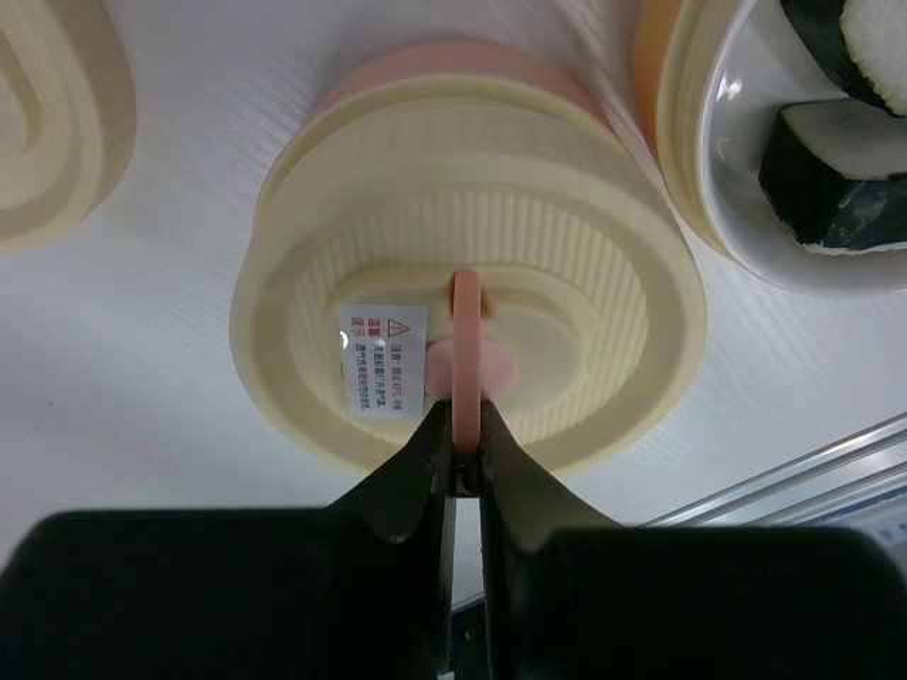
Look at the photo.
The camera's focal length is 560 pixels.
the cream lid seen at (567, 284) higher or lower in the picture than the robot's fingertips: higher
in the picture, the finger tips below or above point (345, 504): above
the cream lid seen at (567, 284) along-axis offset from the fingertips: 1.0 cm
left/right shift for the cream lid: 2.3 cm to the right
